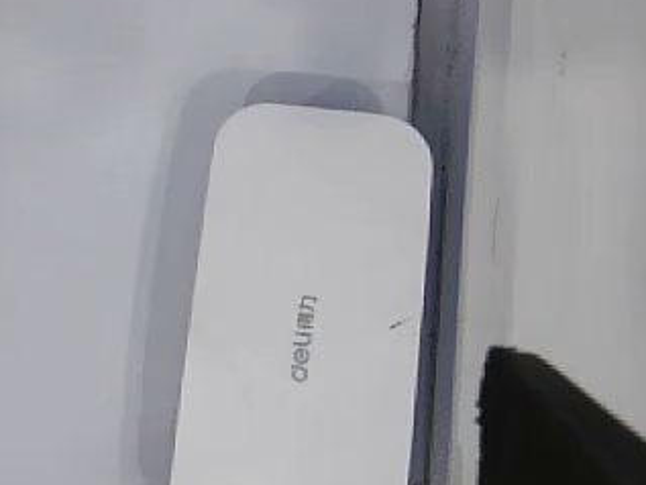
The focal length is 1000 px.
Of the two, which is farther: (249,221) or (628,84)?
(628,84)

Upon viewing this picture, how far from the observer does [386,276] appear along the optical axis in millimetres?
267

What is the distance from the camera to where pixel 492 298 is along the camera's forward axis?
1.004ft

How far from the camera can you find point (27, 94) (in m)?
0.304

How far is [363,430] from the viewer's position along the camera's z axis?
26.0cm

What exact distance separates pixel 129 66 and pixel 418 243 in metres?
0.108

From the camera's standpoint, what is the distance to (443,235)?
0.300m

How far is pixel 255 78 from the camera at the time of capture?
30.7 centimetres

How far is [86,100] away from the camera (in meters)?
0.304

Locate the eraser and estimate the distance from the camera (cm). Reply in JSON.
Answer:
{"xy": [302, 353], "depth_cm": 26.2}

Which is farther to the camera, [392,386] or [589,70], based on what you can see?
[589,70]

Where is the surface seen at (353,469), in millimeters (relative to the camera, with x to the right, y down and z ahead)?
(8, 58, 260)

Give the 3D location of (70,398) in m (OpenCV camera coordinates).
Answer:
(-0.074, 0.046, 0.291)

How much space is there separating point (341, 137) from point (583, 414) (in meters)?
0.181

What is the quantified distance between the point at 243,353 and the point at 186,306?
41mm

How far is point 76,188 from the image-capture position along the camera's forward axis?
0.300m

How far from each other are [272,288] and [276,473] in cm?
4.8
